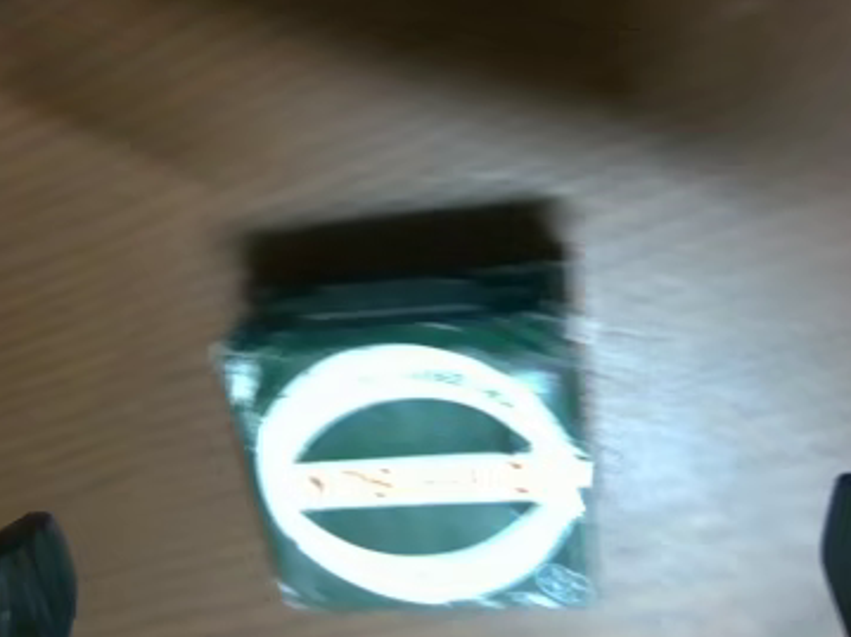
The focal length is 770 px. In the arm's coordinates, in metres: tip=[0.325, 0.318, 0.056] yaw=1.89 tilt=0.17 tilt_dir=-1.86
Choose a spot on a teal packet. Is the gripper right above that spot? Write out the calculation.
Teal packet: at (399, 375)
Going straight down, the gripper lands at: (460, 410)
Error right in the picture ≈ -0.011 m
Error up in the picture ≈ 0.006 m
Picture right, in the arm's axes = (cos(yaw), sin(yaw)) = (cos(1.89), sin(1.89)) = (-0.314, 0.949)
Picture up, in the arm's axes = (-sin(yaw), cos(yaw)) = (-0.949, -0.314)
Move = error right * picture right + error up * picture up = -0.011 * (-0.314, 0.949) + 0.006 * (-0.949, -0.314) = (-0.002, -0.012) m
Goal = tip + move = (0.325, 0.318) + (-0.002, -0.012) = (0.323, 0.306) m
Length of the move = sqrt((-0.002)^2 + (-0.012)^2) = 0.012 m
Lined up (within 0.02 m)? 0.012 < 0.02, so yes
